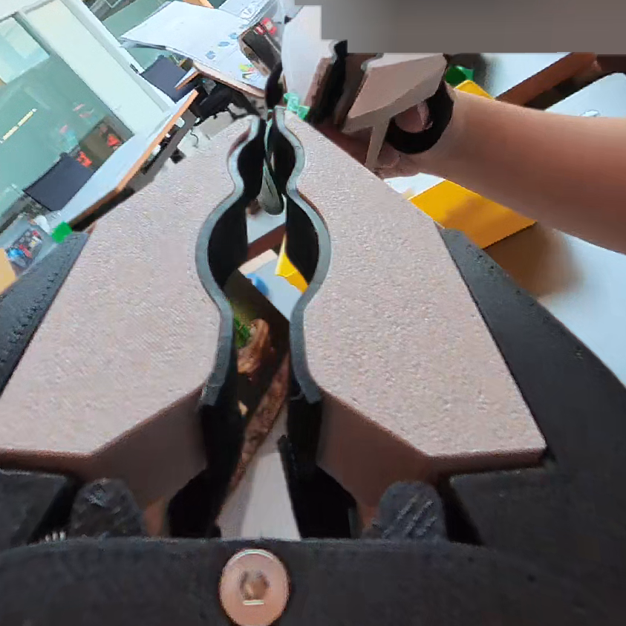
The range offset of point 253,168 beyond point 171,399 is 0.045 m.
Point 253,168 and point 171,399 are 0.060 m apart.
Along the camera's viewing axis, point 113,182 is 2.732 m out.
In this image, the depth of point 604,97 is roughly 0.704 m.
